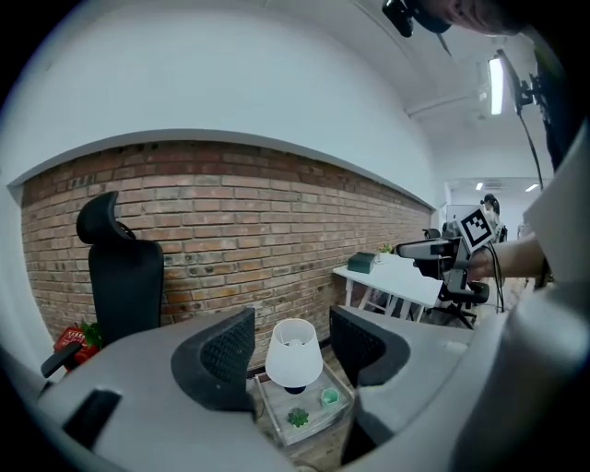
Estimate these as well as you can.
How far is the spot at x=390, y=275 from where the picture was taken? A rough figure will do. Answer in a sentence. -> The z-distance from the camera to the spot at x=390, y=275 is 0.74 m.
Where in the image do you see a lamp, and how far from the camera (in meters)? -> x=292, y=352, 0.37 m
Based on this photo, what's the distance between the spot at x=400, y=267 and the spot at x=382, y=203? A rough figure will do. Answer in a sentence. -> The straight-line distance between the spot at x=400, y=267 and the spot at x=382, y=203 is 0.66 m.
